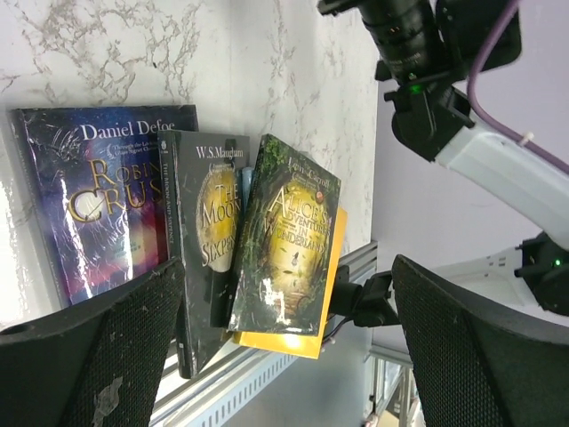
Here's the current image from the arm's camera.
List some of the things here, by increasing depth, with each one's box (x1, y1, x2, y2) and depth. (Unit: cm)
- dark blue book: [12, 105, 197, 305], 25.5 cm
- black paperback book: [158, 131, 250, 378], 31.0 cm
- dark green book: [229, 134, 341, 335], 40.3 cm

